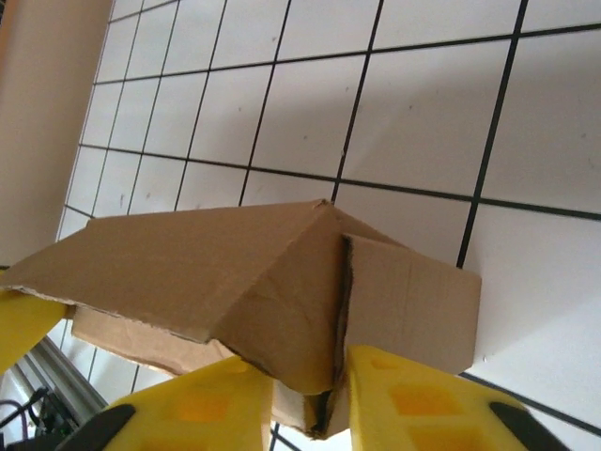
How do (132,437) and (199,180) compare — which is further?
(199,180)

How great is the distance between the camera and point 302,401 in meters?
0.09

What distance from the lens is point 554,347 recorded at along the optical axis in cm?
18.7

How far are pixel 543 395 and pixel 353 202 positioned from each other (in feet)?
0.52

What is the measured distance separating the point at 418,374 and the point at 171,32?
0.51m

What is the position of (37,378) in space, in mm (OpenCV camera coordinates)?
(-405, 229, 565)

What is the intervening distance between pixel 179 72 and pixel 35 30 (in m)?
0.35

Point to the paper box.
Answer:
[216, 272]

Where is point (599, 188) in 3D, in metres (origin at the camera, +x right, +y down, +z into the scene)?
(0.151, -0.021, 0.185)

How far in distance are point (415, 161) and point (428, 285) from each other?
12.3 cm

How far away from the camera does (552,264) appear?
0.19m

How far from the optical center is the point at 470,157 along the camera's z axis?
0.738 ft

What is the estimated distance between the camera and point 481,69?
22.8 cm

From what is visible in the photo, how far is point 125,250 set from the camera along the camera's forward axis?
0.13 metres

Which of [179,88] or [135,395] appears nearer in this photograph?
[135,395]

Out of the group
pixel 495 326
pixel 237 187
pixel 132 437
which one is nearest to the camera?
pixel 132 437

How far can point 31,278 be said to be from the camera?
0.487 feet

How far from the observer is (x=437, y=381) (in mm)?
70
